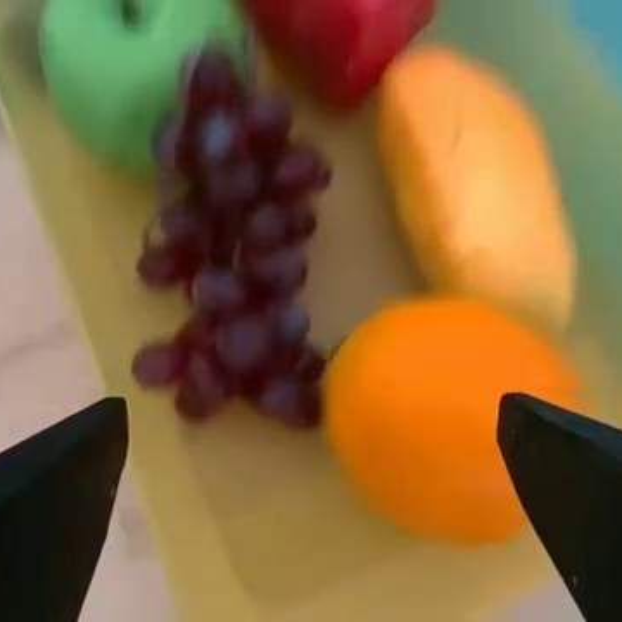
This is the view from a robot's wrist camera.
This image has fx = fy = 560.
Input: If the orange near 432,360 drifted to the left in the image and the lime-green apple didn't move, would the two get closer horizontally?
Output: yes
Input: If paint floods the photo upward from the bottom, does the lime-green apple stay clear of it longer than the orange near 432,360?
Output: yes
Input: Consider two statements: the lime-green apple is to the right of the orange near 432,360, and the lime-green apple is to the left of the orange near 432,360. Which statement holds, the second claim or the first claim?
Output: the second claim
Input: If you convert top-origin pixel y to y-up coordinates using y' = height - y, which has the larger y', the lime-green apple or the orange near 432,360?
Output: the lime-green apple
